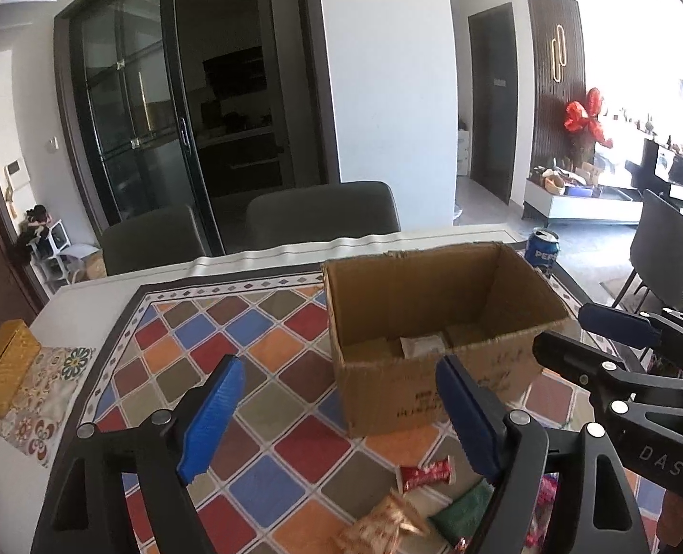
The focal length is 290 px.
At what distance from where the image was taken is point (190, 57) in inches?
91.39

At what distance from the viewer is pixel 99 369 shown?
392 mm

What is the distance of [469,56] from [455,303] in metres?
3.503

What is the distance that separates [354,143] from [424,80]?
456 mm

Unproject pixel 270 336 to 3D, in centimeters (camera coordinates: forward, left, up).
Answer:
(44.5, 11.2, -9.4)

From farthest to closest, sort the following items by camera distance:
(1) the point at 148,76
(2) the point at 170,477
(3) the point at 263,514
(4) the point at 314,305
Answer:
1. (1) the point at 148,76
2. (4) the point at 314,305
3. (3) the point at 263,514
4. (2) the point at 170,477

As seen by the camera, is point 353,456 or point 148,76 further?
point 148,76

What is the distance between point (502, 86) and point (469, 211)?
5.013 ft

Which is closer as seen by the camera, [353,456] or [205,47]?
[353,456]

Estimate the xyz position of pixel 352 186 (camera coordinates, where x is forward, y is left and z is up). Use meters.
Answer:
(0.692, -0.026, 0.220)

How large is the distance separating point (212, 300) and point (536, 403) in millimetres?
574

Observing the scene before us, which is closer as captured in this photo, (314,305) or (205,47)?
(314,305)

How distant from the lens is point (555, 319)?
241mm

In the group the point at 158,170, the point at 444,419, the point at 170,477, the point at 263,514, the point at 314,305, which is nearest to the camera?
the point at 170,477

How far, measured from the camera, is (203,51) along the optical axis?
7.570ft

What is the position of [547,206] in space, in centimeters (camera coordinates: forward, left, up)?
(185.6, -163.0, 56.6)

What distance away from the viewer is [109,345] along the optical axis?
443mm

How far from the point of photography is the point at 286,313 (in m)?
0.488

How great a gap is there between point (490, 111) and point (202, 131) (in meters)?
3.365

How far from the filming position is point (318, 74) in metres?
1.042

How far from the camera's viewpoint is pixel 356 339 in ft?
1.303

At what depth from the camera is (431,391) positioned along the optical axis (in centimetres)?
24.3

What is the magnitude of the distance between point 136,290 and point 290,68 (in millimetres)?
1235
